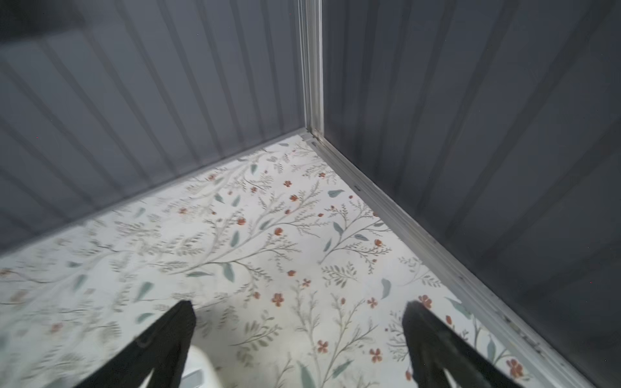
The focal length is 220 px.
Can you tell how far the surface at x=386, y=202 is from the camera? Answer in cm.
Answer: 43.3
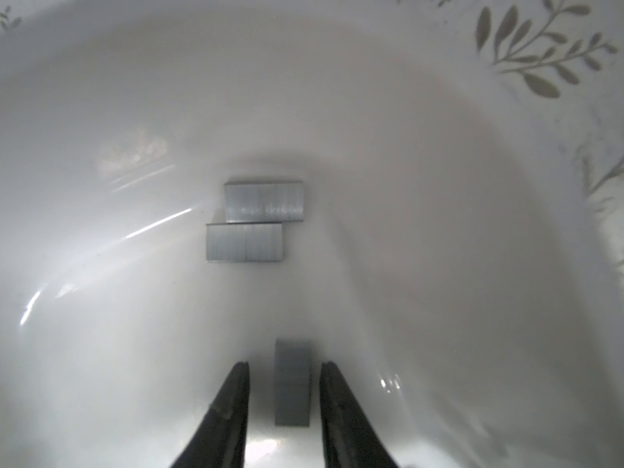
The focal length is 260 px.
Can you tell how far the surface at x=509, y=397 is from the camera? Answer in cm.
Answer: 10.2
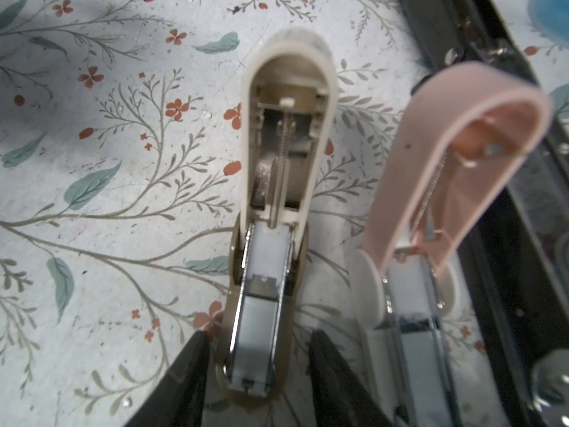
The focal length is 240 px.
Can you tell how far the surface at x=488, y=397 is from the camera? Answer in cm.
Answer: 10.1
